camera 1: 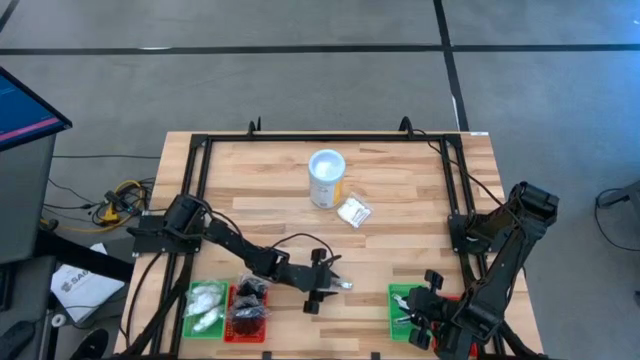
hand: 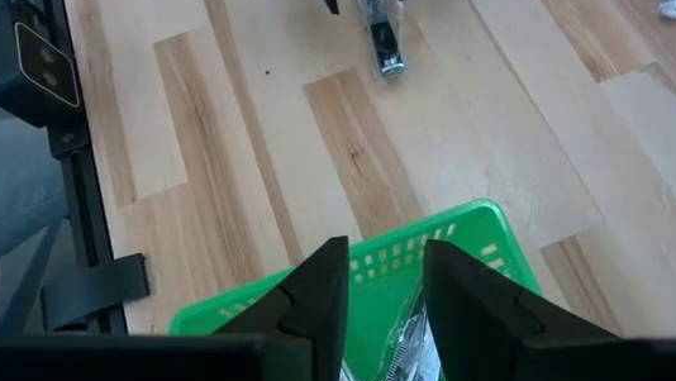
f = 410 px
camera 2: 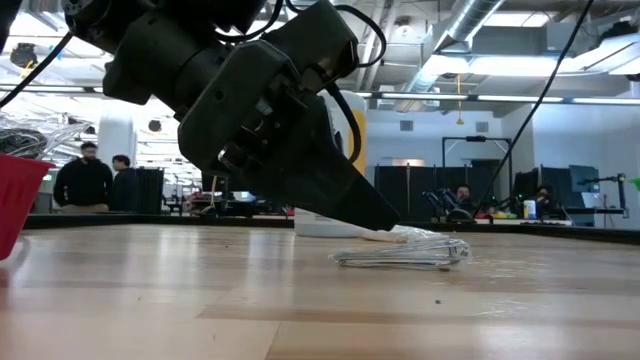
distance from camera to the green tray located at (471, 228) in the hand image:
19.3 cm
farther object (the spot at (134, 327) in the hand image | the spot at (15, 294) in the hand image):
the spot at (15, 294) in the hand image
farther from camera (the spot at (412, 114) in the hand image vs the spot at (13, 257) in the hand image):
the spot at (13, 257) in the hand image
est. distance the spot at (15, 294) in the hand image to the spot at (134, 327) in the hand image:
96.6 cm
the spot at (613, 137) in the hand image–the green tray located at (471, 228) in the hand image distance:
12.9 cm
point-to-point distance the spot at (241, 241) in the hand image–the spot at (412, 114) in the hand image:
13.1 cm
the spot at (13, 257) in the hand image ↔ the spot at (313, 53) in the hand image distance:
104.2 cm
